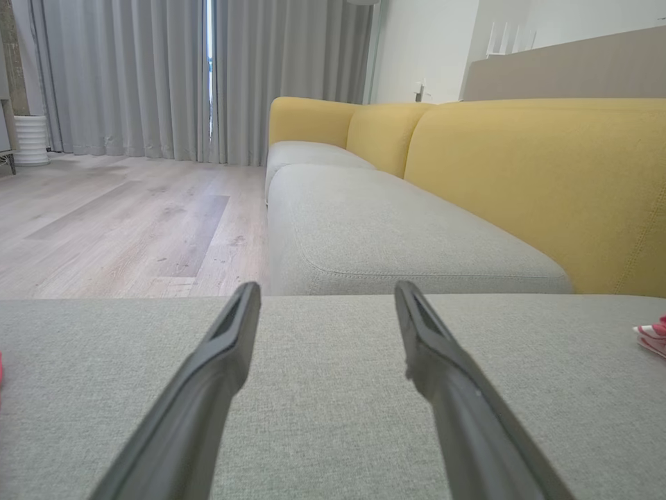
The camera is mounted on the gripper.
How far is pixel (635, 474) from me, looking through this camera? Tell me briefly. Along the camera's viewing axis, pixel (635, 474) is 7.6 inches out.
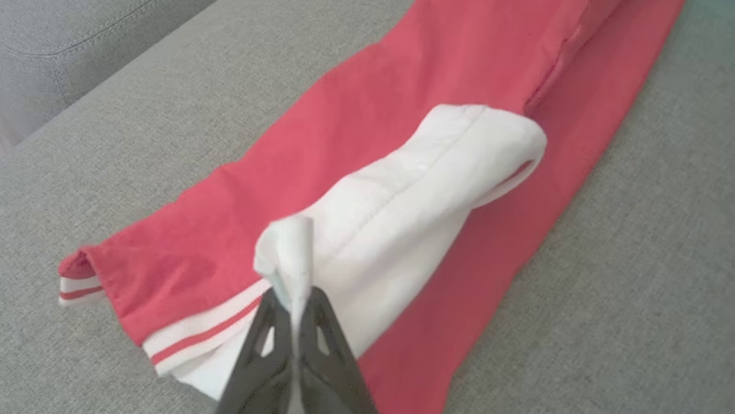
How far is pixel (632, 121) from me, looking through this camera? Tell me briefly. Along the camera's viewing axis, pixel (632, 121) is 9.8 inches out.
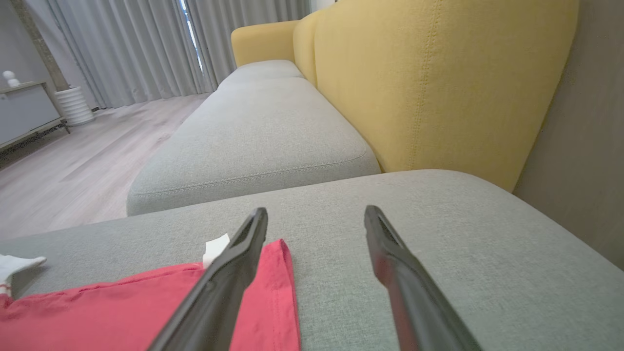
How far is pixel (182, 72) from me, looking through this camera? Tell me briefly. Along the camera's viewing axis, pixel (182, 72) is 119.3 inches out.
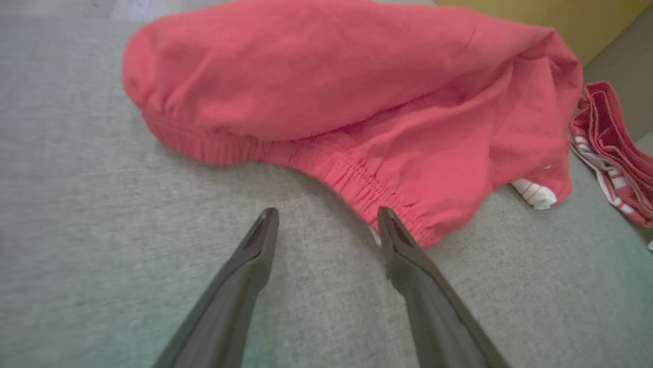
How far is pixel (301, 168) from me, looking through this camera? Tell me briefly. Along the camera's viewing axis, pixel (301, 168) is 4.8 inches out.
